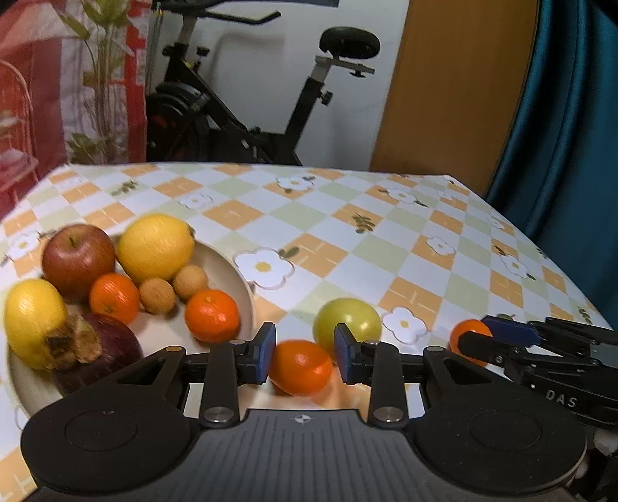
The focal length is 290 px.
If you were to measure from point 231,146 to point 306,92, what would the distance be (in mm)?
354

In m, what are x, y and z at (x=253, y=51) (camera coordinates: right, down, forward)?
(-0.223, -0.936, 1.029)

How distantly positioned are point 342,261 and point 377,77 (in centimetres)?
109.8

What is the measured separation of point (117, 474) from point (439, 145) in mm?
736

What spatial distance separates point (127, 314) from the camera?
0.17 meters

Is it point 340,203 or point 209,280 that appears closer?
point 209,280

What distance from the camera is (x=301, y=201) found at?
380 millimetres

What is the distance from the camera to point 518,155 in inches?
20.80

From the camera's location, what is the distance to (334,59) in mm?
781

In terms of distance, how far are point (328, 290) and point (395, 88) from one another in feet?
1.77

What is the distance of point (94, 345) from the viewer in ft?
0.36

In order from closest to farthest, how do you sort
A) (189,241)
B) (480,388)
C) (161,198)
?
(480,388)
(189,241)
(161,198)

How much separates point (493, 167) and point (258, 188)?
0.58 metres

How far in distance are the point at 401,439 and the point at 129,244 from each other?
207mm

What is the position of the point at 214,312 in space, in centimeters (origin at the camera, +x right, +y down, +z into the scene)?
(-5.7, 3.3, 17.6)

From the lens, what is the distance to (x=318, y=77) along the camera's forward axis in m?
0.82

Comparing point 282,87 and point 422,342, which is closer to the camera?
point 422,342

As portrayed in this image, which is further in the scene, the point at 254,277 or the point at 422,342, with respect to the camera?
the point at 254,277

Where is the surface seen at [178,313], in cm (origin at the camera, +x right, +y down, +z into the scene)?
(-9.3, 3.9, 19.9)

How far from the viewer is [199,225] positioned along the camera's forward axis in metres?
0.30

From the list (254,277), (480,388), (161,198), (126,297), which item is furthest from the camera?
(161,198)

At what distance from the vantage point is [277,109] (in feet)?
3.83

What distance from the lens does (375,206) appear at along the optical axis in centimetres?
40.7
